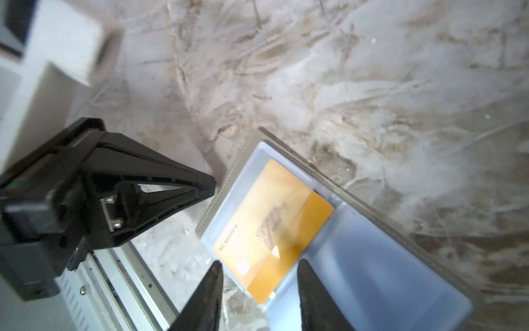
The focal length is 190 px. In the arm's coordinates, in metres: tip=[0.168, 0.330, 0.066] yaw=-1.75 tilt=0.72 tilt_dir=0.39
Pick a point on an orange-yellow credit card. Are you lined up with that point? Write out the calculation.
Orange-yellow credit card: pixel (281, 214)
Spot straight below the gripper: (281, 249)
Offset right in the picture ≈ 0.001 m
Offset up in the picture ≈ 0.023 m
Picture right, in the arm's axes = (cos(yaw), sin(yaw)) = (cos(-1.75), sin(-1.75)) = (-0.178, -0.984)
Picture up, in the arm's axes = (-sin(yaw), cos(yaw)) = (0.984, -0.178)
Move = offset right × picture right + offset up × picture up = 0.001 × (-0.178, -0.984) + 0.023 × (0.984, -0.178) = (0.022, -0.005) m
Target = tip + move = (0.168, 0.330) + (0.022, -0.005) = (0.190, 0.325) m
Length of the move = √(0.022² + (-0.005)²) = 0.023 m
Lined up (within 0.02 m)? 0.023 ≥ 0.02, so no
